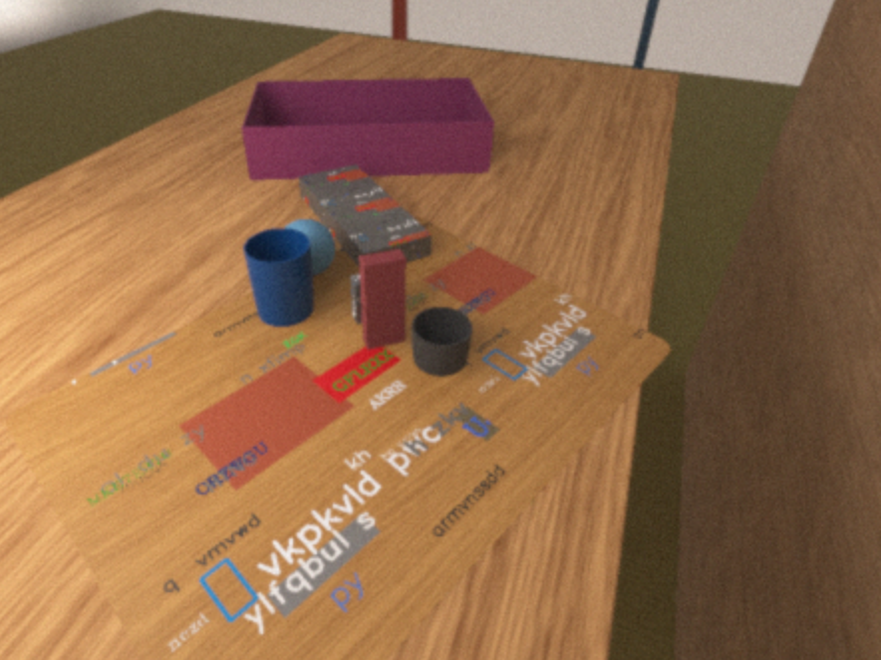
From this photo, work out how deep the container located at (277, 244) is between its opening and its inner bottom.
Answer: 83 mm
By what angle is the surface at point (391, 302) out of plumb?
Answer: 0 deg
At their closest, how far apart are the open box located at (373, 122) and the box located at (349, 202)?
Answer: 25 mm
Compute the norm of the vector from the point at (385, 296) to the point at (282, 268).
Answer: 108 mm
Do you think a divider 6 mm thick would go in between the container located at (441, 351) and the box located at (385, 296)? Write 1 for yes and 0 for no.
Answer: 1
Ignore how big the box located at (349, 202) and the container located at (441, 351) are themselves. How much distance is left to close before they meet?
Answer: 134 mm
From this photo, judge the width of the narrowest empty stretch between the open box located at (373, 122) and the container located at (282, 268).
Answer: 292 mm
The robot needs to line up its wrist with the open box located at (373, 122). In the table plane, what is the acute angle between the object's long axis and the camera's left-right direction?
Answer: 8 deg
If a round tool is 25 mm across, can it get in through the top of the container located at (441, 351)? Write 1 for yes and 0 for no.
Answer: 1
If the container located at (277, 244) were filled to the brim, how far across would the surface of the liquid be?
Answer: 64 mm
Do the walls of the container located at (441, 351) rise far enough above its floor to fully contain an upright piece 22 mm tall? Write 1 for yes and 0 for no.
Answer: 1
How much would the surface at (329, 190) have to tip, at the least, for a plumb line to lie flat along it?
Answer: 90 deg
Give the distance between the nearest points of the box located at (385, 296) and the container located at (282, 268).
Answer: 68 mm
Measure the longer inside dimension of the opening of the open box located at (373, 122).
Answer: 373 mm
